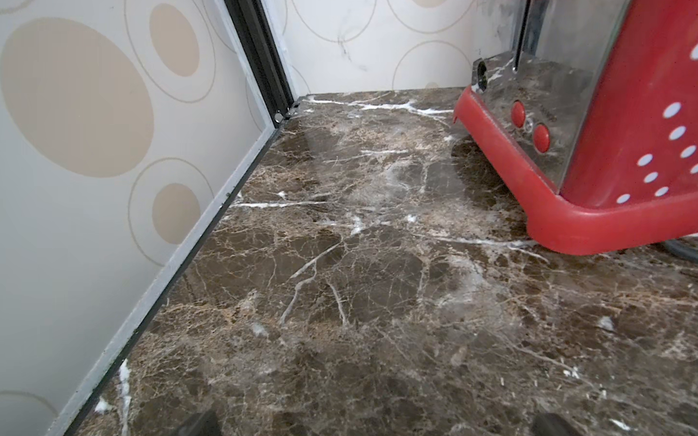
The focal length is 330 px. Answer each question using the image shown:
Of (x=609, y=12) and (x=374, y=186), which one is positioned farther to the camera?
(x=374, y=186)

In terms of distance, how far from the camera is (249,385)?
0.190 m

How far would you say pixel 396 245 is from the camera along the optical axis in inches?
9.34

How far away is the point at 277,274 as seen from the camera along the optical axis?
243 millimetres

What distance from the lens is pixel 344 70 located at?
0.441 metres

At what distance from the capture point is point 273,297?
0.230 m

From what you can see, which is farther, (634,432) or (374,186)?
(374,186)

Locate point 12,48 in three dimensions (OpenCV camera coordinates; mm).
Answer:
(-211, -99, 232)

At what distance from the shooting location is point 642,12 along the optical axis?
0.395ft

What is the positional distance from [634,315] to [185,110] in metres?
0.408

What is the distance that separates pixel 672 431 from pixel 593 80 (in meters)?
0.154

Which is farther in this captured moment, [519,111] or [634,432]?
[519,111]

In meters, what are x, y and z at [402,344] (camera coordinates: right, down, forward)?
(0.032, 0.070, 0.186)

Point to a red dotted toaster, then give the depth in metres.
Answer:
(669,105), 0.130 metres

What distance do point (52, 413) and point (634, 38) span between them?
404mm

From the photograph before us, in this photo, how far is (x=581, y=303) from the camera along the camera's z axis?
0.178 metres

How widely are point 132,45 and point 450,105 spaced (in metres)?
0.299

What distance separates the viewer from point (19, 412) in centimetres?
22.8
